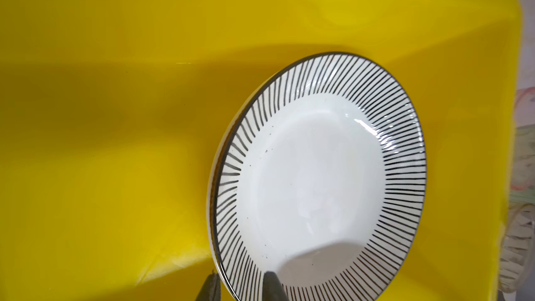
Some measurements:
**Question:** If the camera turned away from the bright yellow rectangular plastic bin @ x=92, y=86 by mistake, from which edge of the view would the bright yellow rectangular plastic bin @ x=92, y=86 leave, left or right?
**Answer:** left

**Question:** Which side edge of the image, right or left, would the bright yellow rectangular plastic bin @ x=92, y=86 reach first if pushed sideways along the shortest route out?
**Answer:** left

